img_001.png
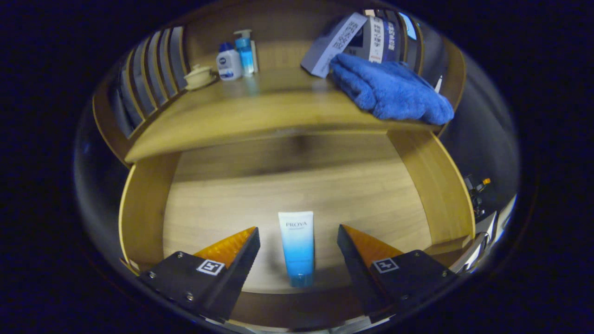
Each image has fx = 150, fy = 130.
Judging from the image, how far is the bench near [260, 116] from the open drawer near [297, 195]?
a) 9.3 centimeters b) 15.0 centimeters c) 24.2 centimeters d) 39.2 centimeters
b) 15.0 centimeters
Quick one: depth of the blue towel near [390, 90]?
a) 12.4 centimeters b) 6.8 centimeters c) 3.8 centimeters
a) 12.4 centimeters
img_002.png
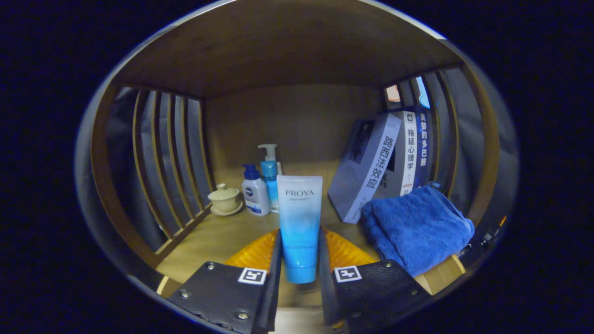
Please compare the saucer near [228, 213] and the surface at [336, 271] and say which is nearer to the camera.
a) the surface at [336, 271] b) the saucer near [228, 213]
a) the surface at [336, 271]
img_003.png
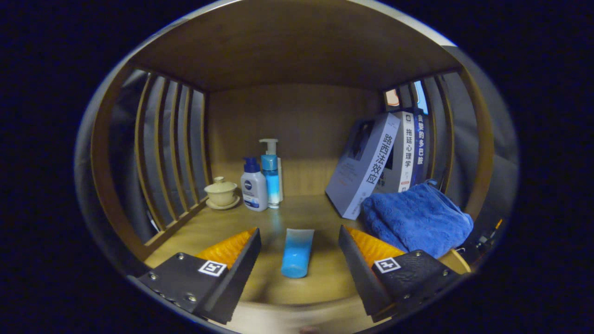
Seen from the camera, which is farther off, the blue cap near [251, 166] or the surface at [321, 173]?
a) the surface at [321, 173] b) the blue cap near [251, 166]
a) the surface at [321, 173]
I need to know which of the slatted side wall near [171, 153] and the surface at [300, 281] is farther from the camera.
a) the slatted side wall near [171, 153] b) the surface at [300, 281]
a) the slatted side wall near [171, 153]
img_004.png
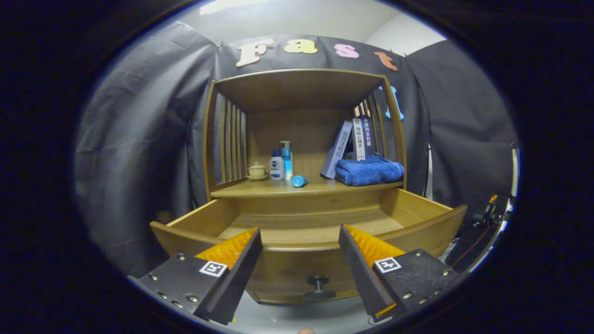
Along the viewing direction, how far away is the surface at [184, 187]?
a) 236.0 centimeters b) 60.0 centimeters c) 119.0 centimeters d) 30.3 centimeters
b) 60.0 centimeters
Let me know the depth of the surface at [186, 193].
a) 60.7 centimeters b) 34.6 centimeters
a) 60.7 centimeters
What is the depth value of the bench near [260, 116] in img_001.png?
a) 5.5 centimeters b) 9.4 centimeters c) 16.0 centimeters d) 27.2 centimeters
c) 16.0 centimeters
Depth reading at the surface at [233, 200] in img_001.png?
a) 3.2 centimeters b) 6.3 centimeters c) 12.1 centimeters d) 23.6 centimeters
d) 23.6 centimeters
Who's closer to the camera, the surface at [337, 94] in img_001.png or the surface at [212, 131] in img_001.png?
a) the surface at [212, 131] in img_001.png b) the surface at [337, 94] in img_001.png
a) the surface at [212, 131] in img_001.png
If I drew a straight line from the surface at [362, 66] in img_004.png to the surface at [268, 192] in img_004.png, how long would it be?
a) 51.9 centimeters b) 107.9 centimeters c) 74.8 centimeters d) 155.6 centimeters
b) 107.9 centimeters
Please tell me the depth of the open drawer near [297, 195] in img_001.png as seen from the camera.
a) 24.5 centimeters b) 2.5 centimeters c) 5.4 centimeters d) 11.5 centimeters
a) 24.5 centimeters
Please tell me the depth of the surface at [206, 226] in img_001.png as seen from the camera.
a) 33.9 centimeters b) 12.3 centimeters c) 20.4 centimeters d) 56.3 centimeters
c) 20.4 centimeters
